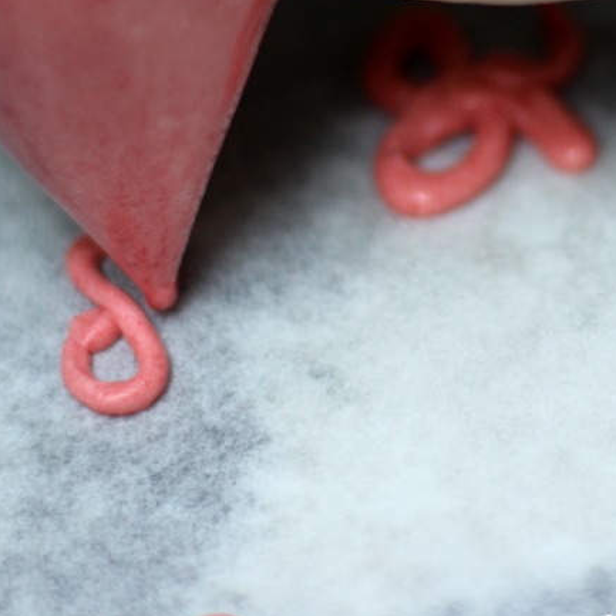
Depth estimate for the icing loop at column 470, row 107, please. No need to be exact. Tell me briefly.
Somewhere near 28 centimetres.

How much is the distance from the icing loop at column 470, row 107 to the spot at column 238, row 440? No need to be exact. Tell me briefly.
5 centimetres or so.

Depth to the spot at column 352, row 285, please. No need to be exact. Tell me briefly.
I'd estimate 27 centimetres.

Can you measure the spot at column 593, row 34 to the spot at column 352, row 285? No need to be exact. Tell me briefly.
Approximately 4 centimetres.

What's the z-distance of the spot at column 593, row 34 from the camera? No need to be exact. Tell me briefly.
Roughly 29 centimetres from the viewpoint.

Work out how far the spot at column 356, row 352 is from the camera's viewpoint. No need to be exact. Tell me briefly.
I'd estimate 27 centimetres.

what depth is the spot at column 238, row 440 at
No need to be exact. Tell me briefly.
Approximately 26 centimetres.

